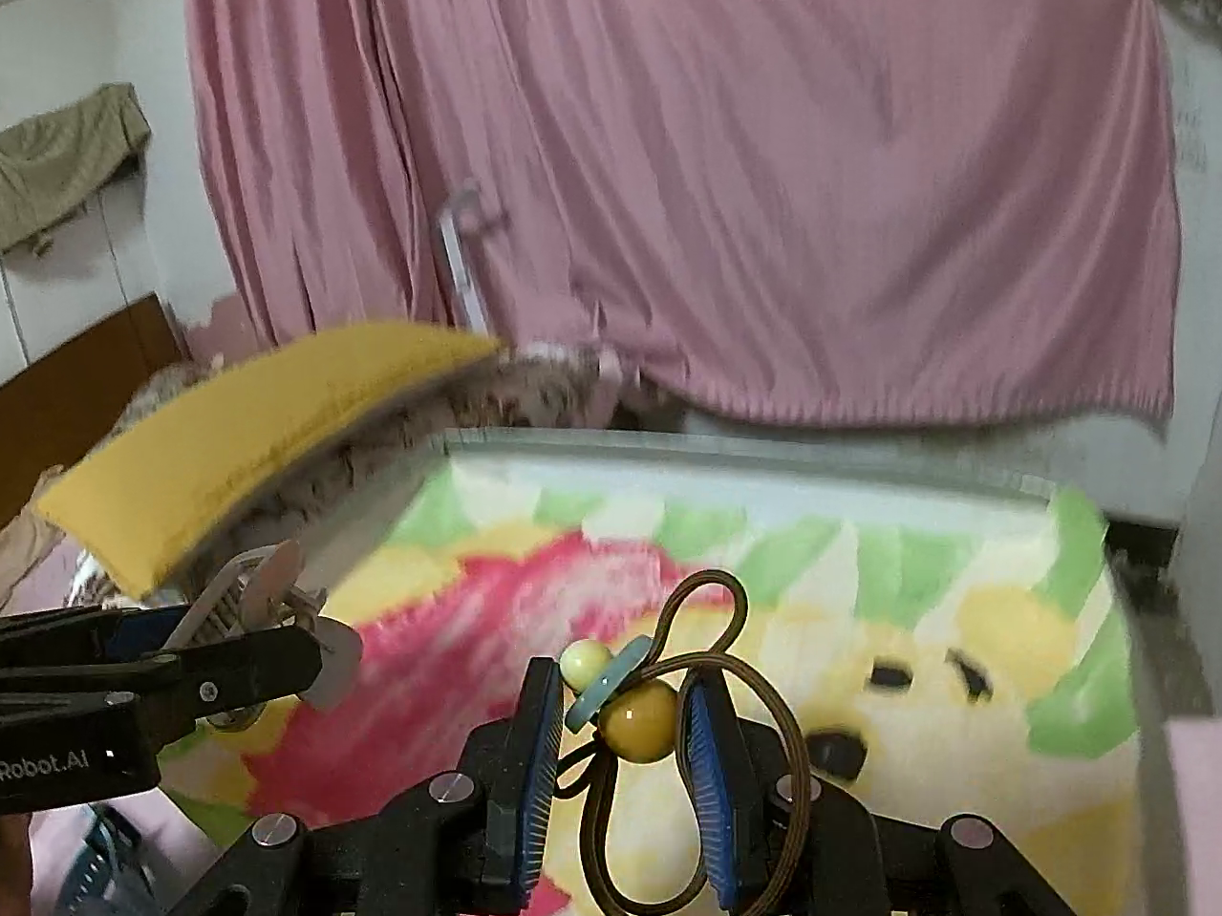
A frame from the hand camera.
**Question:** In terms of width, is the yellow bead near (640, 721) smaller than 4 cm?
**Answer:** Yep

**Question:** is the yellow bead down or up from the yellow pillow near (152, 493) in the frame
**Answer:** down

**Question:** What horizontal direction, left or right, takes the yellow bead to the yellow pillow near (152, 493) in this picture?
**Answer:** left

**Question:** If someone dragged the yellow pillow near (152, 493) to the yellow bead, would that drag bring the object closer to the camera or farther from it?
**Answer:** closer

